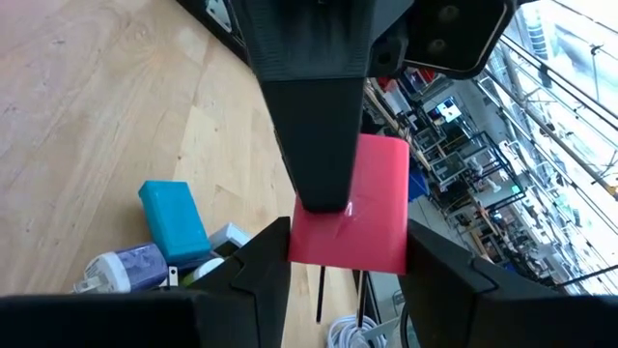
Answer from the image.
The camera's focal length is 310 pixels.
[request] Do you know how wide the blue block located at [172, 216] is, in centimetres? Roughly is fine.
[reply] 4
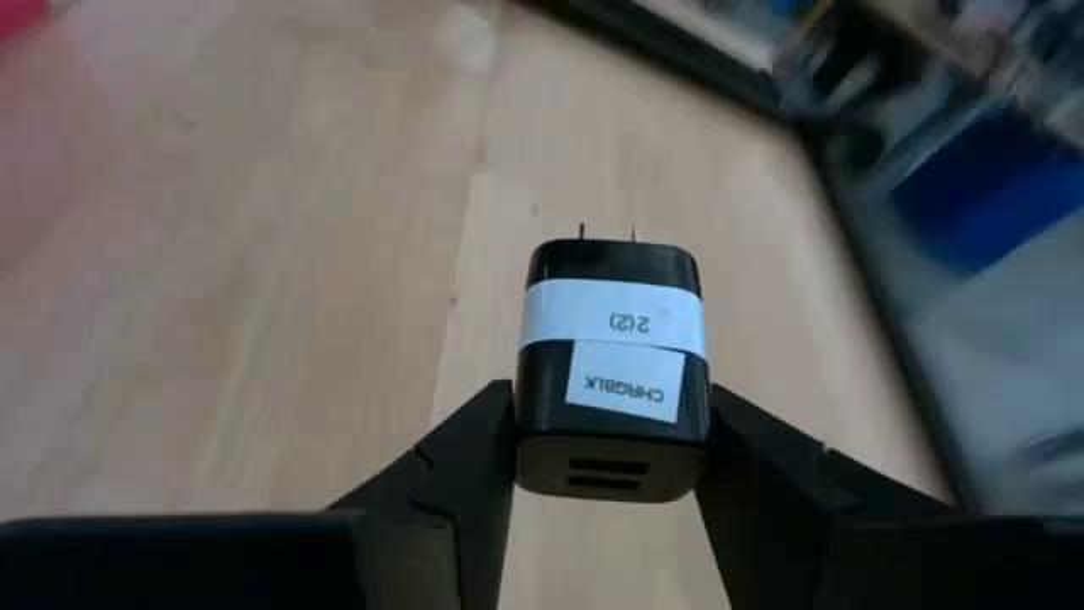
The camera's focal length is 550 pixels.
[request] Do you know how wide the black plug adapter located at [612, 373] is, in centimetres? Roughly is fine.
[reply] 3
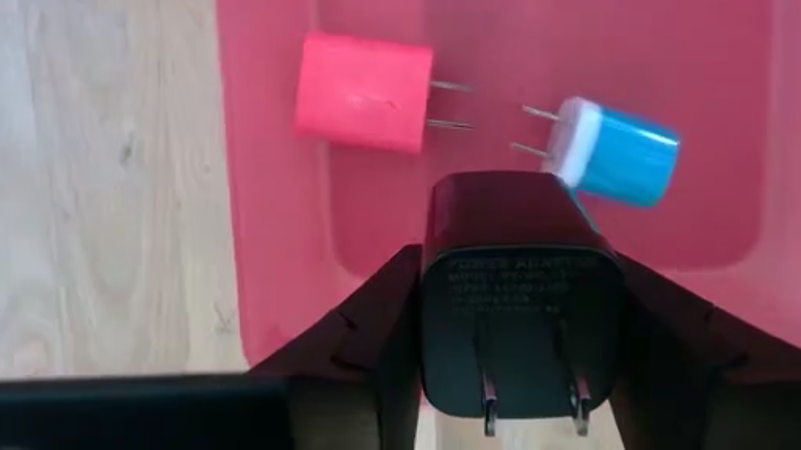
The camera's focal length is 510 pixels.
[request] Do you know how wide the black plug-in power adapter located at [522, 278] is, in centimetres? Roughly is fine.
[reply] 3
